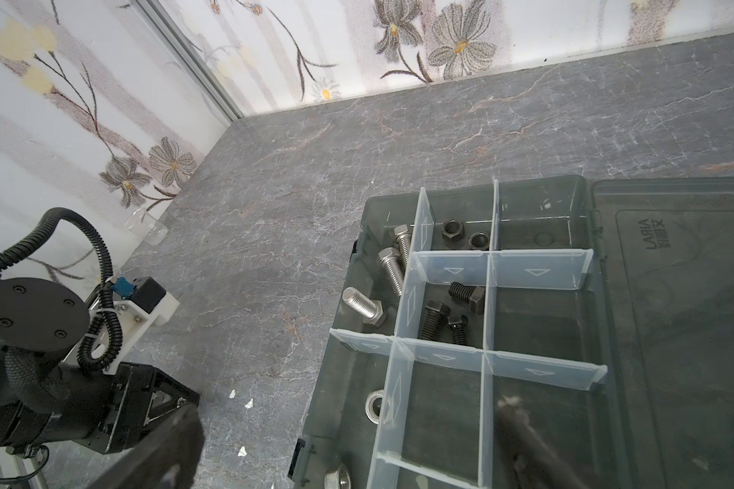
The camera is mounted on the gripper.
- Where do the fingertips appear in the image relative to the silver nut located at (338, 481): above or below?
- In the image, the fingertips are above the silver nut located at (338, 481).
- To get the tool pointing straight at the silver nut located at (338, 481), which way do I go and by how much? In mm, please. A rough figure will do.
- That's 5 mm left and 154 mm down.
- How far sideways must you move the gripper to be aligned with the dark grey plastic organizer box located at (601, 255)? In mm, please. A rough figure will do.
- Around 178 mm right.
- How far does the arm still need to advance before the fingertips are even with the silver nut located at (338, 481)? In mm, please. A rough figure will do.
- It's 66 mm.
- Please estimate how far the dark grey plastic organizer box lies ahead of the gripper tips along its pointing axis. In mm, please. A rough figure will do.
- Roughly 123 mm ahead of the tips.
